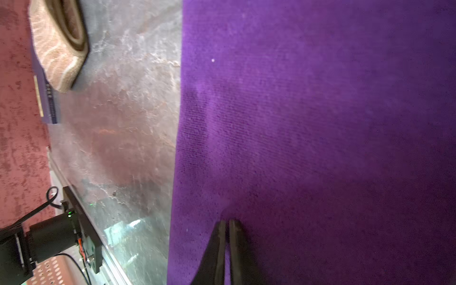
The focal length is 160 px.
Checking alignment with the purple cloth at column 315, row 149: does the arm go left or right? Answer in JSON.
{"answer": "right"}
